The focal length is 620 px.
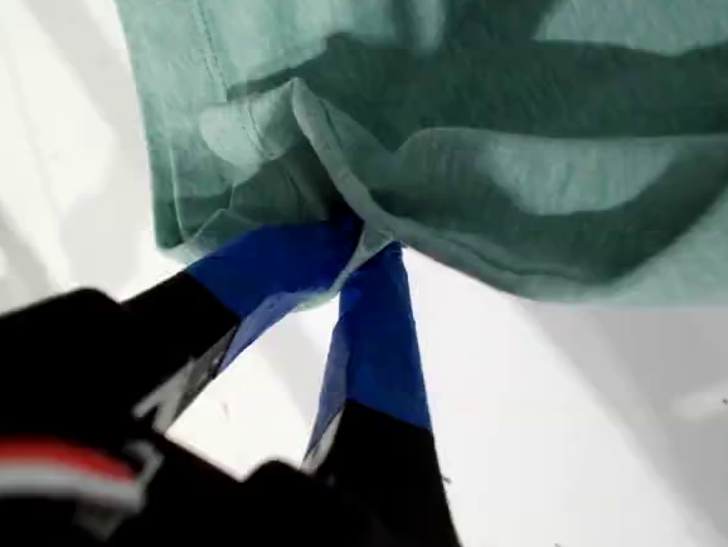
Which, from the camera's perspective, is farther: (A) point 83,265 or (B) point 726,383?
(A) point 83,265

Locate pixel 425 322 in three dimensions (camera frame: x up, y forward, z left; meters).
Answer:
(-0.017, 0.213, -0.021)

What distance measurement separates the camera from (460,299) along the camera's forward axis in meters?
0.20

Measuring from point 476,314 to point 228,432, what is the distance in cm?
16.9

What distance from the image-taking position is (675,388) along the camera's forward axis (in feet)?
0.58

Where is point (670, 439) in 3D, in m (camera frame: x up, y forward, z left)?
(-0.049, 0.186, -0.090)

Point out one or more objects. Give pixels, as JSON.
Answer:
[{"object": "tshirt", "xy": [484, 158]}]

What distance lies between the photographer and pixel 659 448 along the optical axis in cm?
18.9

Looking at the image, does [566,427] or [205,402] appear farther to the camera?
[205,402]

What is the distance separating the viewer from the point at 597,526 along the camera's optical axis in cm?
21.6

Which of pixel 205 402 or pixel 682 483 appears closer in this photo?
pixel 682 483

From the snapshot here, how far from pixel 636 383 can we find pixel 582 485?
4.9 cm

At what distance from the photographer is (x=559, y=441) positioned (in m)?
0.21

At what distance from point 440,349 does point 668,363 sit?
0.231ft

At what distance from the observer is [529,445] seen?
0.22 meters

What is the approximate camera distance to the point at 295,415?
27.8cm

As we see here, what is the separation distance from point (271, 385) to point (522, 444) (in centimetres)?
11.3

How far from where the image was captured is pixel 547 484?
221 millimetres
